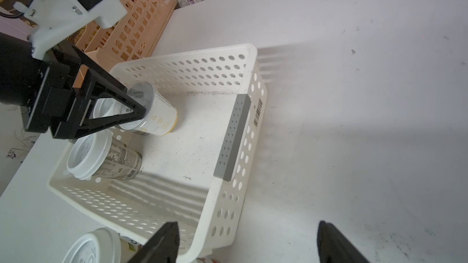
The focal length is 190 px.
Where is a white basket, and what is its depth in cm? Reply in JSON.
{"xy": [176, 190], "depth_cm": 28.1}
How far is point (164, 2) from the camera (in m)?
0.526
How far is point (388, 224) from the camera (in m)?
0.173
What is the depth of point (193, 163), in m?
0.288
